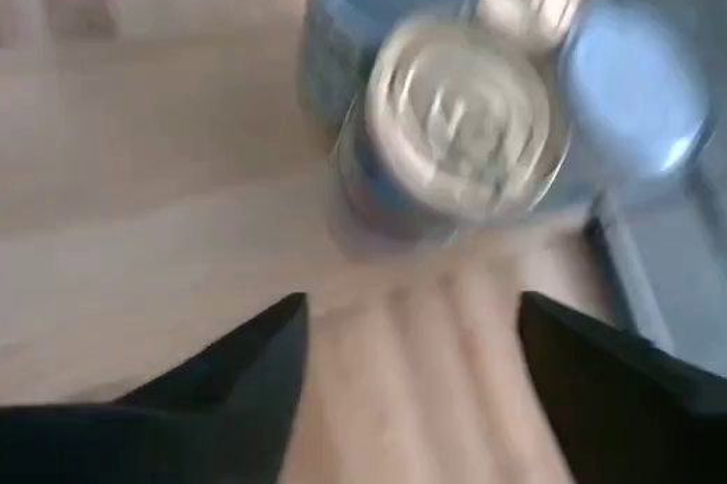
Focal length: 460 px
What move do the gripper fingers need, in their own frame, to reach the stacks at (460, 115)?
0.023 meters to the right, 0.035 meters up and 0.099 meters forward, gripper frame.

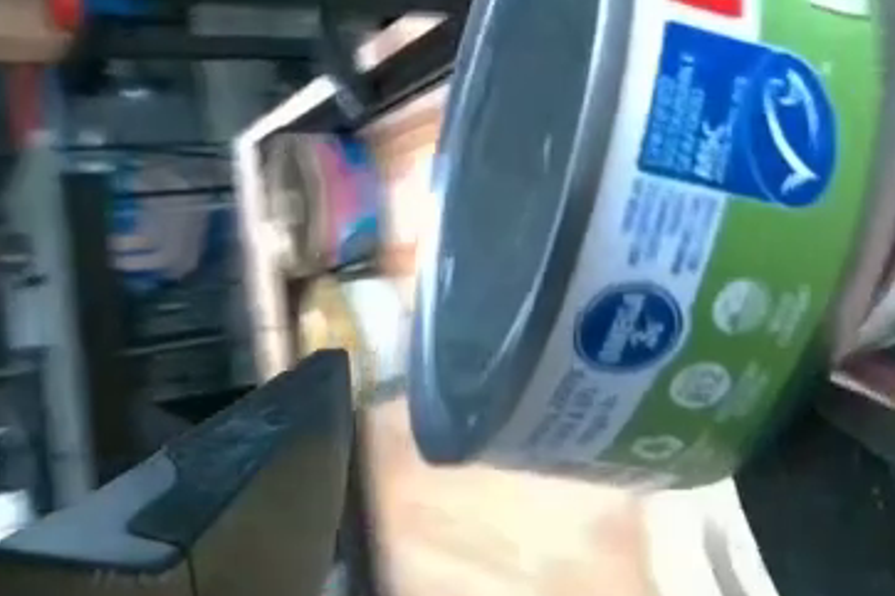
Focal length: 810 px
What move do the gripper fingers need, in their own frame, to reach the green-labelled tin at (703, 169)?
0.011 meters to the right, 0.036 meters up and 0.023 meters back, gripper frame.

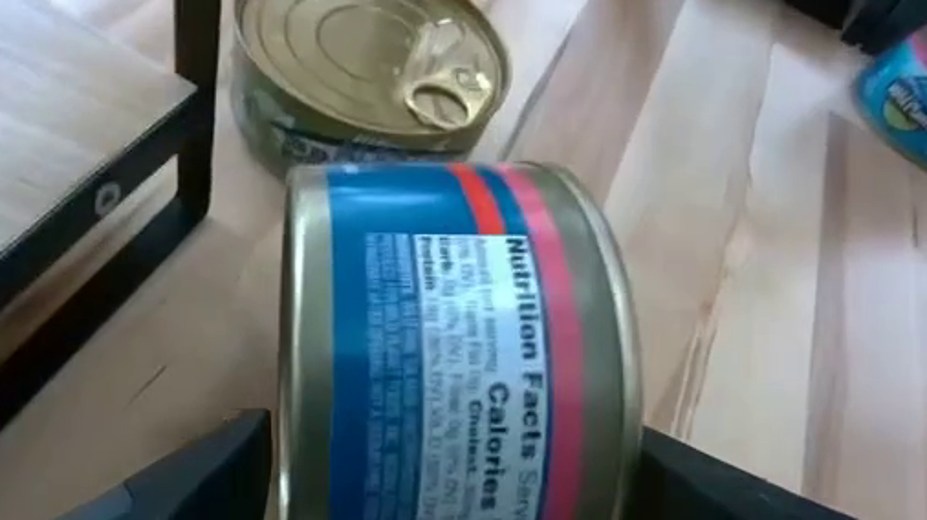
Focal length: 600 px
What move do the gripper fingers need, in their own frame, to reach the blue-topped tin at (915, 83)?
0.246 meters to the right, 0.072 meters up and 0.209 meters forward, gripper frame.

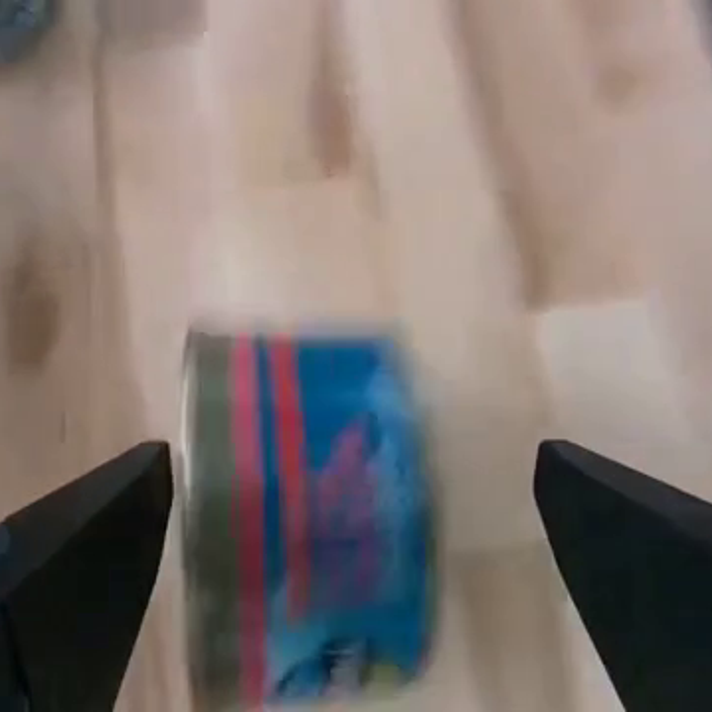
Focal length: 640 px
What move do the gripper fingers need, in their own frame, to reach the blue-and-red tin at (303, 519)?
0.010 meters to the left, 0.010 meters down and 0.000 meters forward, gripper frame.

